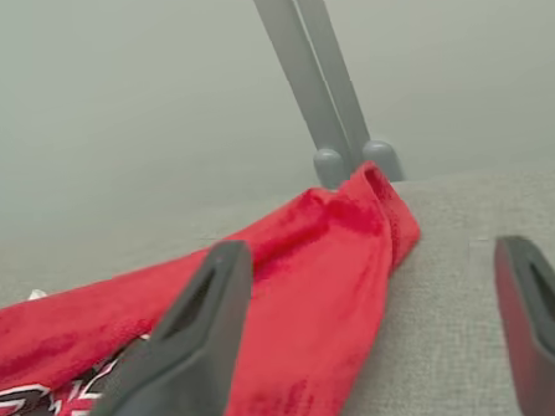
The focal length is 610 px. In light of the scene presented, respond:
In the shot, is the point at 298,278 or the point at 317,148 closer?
the point at 298,278

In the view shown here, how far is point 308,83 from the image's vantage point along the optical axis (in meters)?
0.718

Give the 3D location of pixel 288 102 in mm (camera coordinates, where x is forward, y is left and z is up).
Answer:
(741, -16, 127)

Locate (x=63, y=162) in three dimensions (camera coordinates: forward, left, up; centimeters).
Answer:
(92.8, 30.4, 6.6)

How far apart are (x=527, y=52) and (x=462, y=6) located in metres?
0.082

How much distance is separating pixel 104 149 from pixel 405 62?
0.447m

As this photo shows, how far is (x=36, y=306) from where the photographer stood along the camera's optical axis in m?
0.338

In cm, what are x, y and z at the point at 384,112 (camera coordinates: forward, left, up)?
(70.5, -12.6, 11.1)

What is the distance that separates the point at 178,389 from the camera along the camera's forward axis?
8.3cm

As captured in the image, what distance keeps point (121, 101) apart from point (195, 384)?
780 millimetres

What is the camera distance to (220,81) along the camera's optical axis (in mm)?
756

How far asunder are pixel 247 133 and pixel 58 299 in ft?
1.560

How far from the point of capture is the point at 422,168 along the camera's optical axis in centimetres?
72.9

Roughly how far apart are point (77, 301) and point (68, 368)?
0.037 meters

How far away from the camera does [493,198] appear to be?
35.0cm

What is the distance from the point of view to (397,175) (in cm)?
74.1

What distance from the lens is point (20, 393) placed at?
1.050ft

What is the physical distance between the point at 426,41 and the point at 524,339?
23.33 inches

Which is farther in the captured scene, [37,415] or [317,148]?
[317,148]

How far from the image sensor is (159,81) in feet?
2.575
